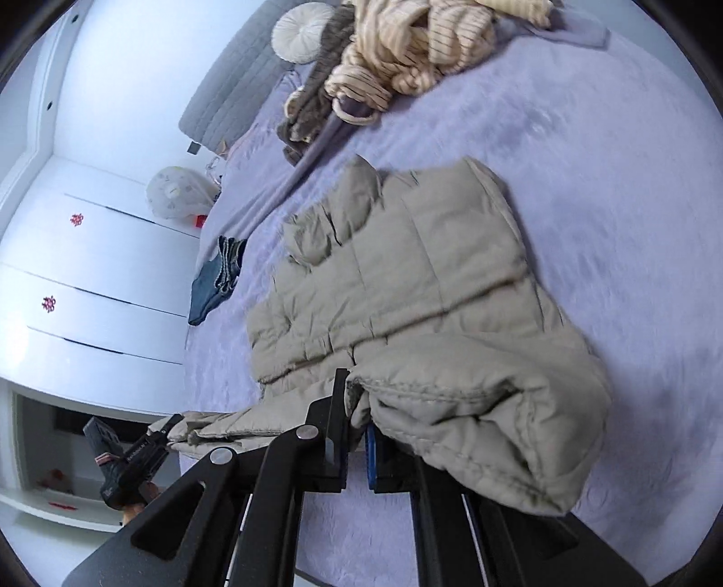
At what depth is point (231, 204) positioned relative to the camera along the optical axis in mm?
1065

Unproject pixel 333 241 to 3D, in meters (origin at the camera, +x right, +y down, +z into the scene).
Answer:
(-0.035, -0.113, 0.463)

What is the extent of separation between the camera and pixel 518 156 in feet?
0.91

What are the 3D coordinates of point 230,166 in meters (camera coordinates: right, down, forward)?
(-0.697, -0.794, 1.307)

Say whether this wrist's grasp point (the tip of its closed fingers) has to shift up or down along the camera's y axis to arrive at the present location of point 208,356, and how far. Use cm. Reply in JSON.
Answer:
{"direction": "down", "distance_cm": 14.0}

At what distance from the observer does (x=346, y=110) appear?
1.602ft

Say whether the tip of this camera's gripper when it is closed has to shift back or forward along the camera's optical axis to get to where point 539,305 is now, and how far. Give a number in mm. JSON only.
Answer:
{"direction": "forward", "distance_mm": 90}

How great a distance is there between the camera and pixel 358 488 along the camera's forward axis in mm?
344

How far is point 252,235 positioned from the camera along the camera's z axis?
0.85 m

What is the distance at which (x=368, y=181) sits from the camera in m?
0.40

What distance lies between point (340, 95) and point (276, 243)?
1.332ft

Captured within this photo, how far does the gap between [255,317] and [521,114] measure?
630mm

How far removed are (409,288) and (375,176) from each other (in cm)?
20.9

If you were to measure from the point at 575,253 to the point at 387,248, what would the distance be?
229 mm

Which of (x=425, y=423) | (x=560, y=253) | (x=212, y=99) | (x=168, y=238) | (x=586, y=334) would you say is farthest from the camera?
(x=168, y=238)

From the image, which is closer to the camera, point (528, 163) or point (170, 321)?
point (528, 163)

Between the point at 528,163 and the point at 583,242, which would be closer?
the point at 583,242

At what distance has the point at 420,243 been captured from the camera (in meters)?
0.31

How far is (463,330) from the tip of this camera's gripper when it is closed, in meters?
0.18

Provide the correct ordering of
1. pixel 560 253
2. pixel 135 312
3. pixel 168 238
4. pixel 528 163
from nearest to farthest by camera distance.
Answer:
pixel 560 253, pixel 528 163, pixel 135 312, pixel 168 238

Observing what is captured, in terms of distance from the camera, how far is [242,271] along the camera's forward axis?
82.6cm

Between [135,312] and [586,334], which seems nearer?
[586,334]

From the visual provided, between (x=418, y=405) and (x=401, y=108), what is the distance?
0.62 m

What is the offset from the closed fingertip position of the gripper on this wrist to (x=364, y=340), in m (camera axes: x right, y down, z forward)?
(0.013, 0.008, 0.237)

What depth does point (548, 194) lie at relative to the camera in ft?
0.80

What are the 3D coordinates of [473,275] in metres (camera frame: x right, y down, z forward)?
(0.120, -0.032, 0.259)

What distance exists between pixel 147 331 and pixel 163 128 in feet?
5.09
